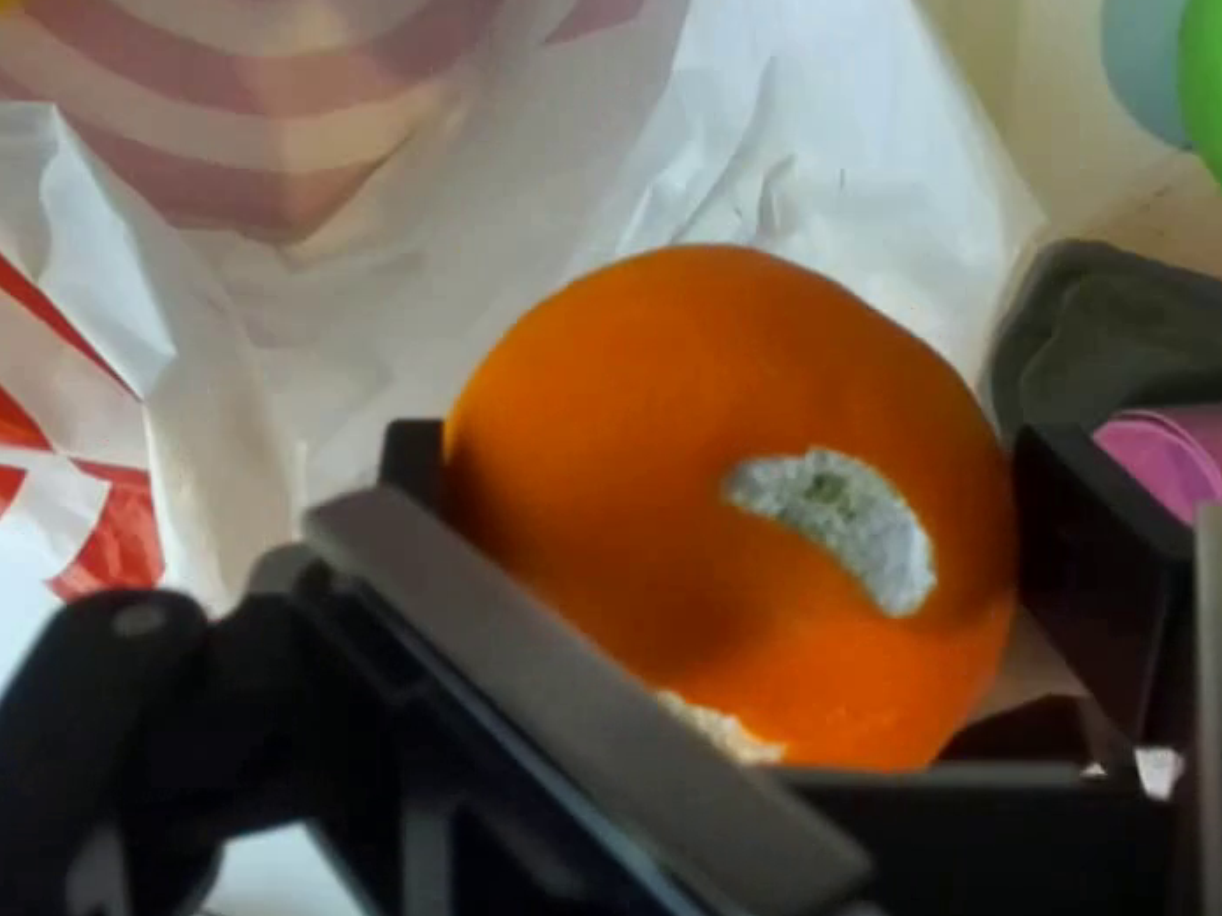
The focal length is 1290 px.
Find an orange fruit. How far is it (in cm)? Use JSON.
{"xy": [632, 399], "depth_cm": 14.0}
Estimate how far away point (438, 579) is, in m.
0.112
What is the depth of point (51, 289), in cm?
30.2
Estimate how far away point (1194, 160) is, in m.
0.309
